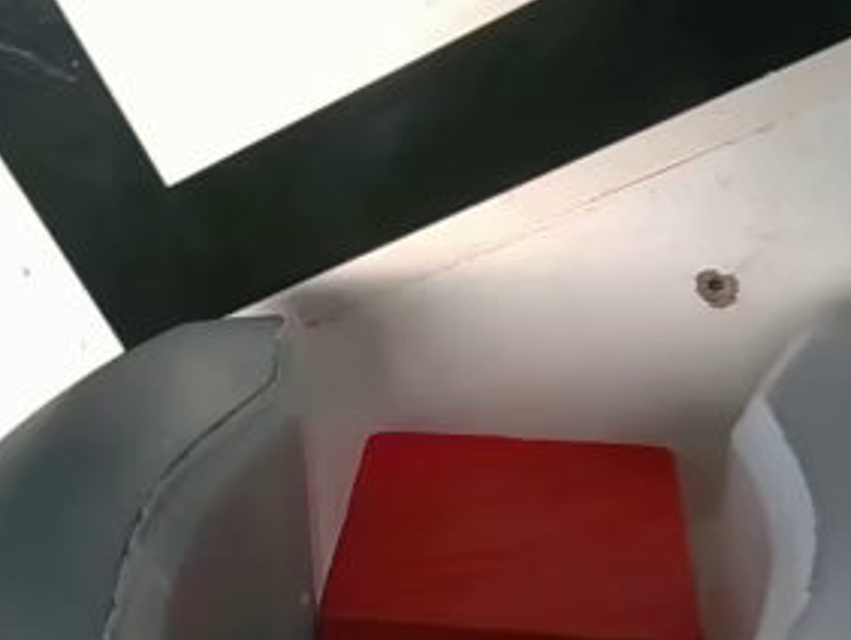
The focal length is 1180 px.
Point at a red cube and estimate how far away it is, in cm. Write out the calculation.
Pixel: (508, 617)
Edges: (321, 614), (695, 614)
Size in pixels = 695 - 321 = 374 px
Physical size ≈ 3.8 cm
Distance from the camera = focal length · physical size / size in pixels = 1180 · 3.8 / 374 = 12.0 cm
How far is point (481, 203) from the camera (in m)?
0.140
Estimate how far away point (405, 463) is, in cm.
14.9
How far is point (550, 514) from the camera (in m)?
0.135
